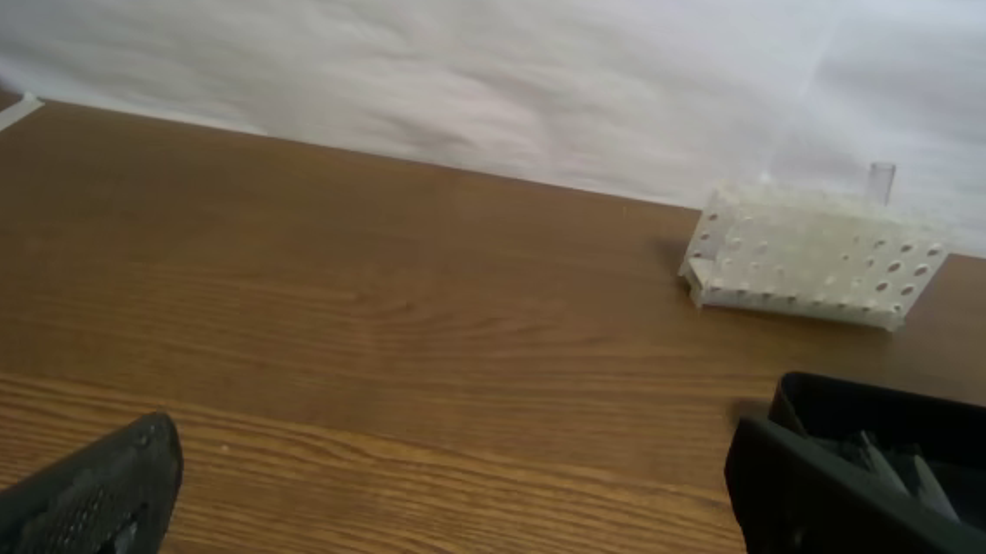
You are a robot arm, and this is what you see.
The real width of the white rack @ x=809, y=254 is roughly 100 mm.
The picture puts the white rack @ x=809, y=254 at a depth of 441 mm.
The maximum extent of the white rack @ x=809, y=254 is roughly 186 mm.
